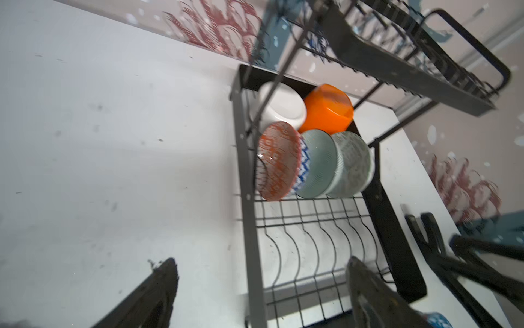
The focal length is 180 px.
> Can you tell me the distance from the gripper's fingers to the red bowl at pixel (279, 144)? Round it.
25 cm.
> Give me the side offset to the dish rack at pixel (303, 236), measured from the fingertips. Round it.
8 cm to the right.
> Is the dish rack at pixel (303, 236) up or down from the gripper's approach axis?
Down.
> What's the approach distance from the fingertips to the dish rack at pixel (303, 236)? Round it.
17 cm.
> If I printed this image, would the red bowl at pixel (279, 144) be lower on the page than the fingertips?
No.
